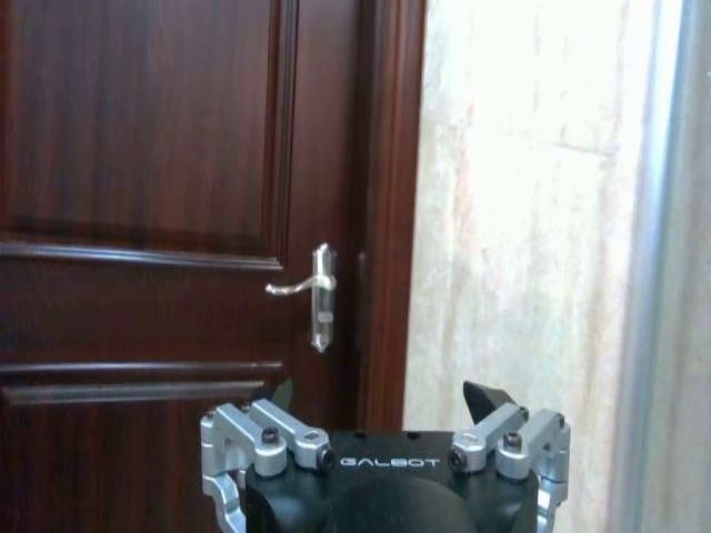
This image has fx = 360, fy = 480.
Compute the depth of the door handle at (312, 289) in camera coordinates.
664 millimeters

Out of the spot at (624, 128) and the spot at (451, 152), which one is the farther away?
The spot at (624, 128)

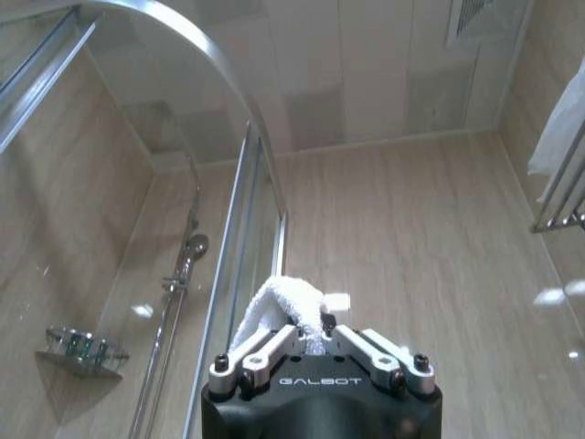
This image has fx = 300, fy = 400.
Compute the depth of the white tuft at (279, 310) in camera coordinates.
221 millimeters

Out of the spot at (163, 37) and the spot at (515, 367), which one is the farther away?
The spot at (163, 37)

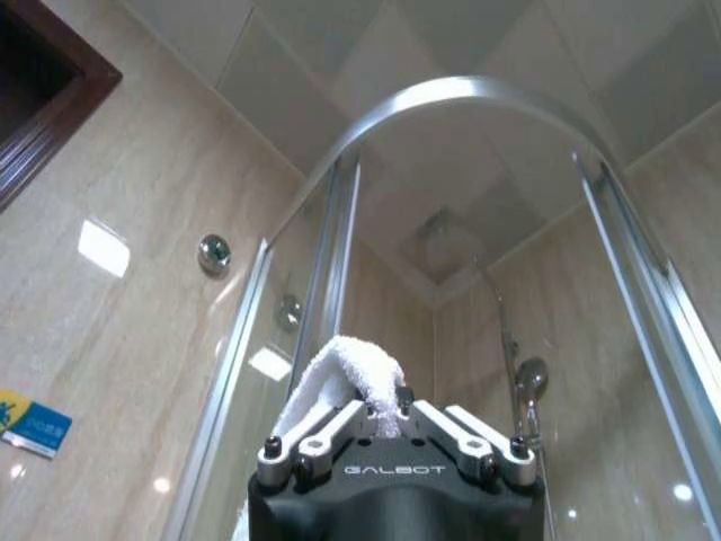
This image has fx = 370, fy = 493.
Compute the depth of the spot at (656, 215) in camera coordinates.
1105 millimeters

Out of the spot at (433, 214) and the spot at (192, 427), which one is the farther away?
The spot at (433, 214)

